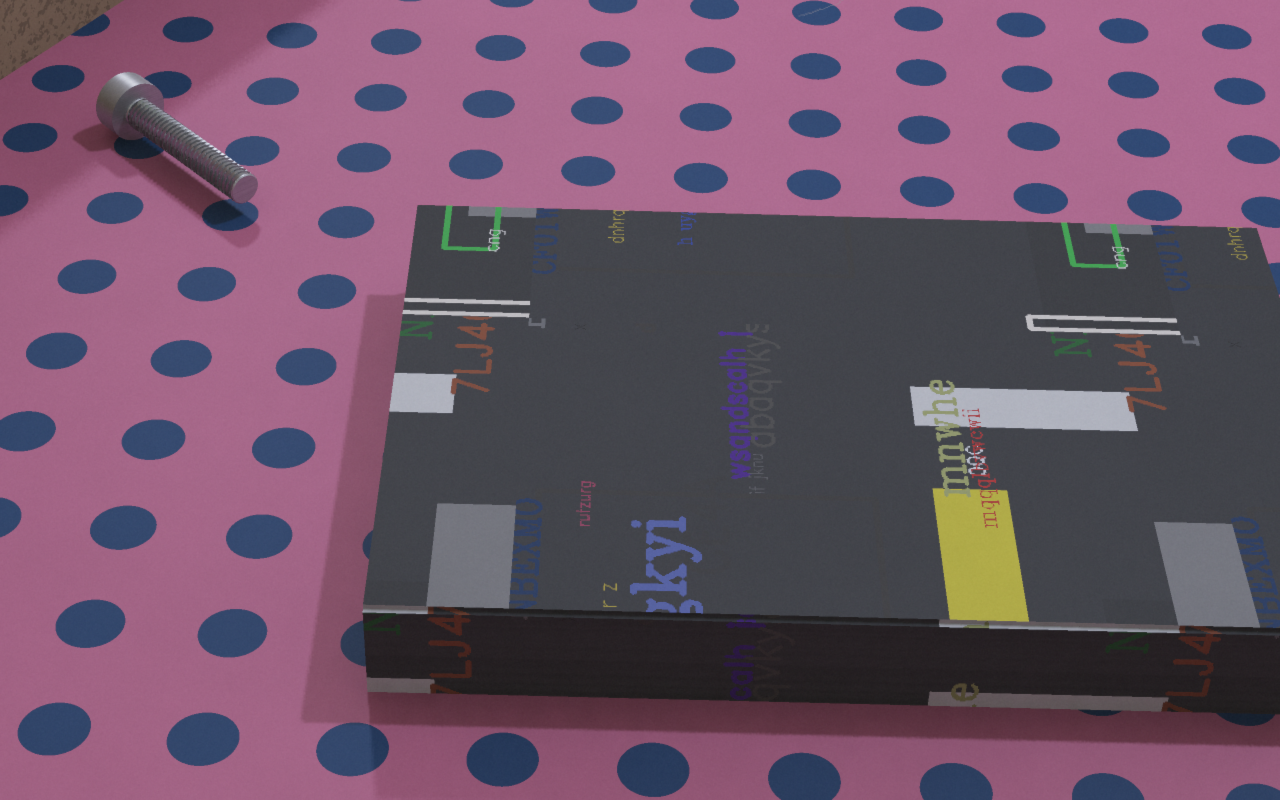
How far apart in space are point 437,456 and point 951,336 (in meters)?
0.114

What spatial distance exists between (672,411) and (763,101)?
0.514 feet

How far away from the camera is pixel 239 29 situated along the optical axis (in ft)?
2.108

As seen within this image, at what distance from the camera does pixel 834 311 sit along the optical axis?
51.7 cm

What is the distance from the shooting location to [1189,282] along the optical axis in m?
0.529

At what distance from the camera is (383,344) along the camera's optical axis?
539 millimetres

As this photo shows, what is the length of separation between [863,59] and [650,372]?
0.174 metres

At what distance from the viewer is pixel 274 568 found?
18.99 inches

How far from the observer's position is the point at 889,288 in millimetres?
524

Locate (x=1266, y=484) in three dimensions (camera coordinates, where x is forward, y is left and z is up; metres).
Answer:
(0.477, -0.124, -0.017)

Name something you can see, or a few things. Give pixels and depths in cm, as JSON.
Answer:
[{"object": "book", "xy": [831, 462], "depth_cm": 47.9}]

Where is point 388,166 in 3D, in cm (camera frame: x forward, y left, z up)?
(59.4, 6.2, 5.7)

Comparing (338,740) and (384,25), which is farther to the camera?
(384,25)

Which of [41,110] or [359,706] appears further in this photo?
[41,110]

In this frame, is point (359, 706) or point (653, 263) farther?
point (653, 263)

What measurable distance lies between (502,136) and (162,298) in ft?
0.336

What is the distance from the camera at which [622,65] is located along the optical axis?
63.4 cm

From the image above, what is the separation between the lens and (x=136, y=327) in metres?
0.542
